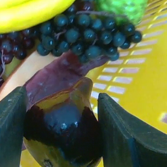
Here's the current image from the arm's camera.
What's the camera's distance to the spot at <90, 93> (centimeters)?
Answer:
16.0 centimeters from the camera.
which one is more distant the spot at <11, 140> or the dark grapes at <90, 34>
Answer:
The dark grapes at <90, 34> is deeper.
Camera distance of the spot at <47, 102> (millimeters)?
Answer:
Depth: 134 millimeters.
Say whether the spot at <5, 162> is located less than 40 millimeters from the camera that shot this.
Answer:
No.
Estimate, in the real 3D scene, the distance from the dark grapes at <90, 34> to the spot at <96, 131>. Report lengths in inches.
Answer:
They're about 7.2 inches apart.
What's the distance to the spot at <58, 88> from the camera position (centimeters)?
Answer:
The camera is 32.9 centimeters from the spot at <58, 88>.
